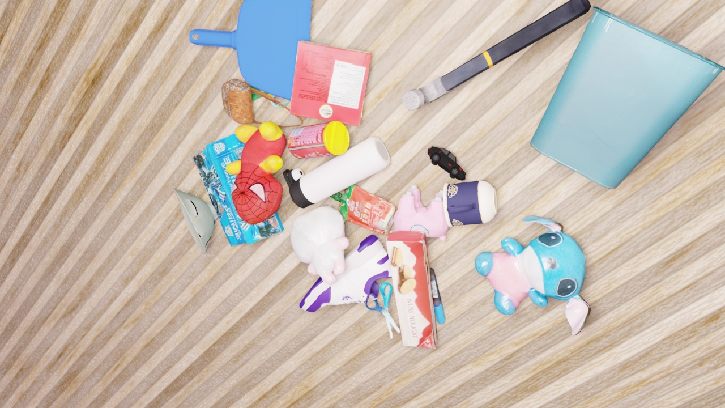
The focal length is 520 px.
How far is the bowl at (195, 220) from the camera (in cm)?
123.2
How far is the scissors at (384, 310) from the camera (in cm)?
111.4
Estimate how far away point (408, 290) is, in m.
1.038
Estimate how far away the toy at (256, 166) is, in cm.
110.0
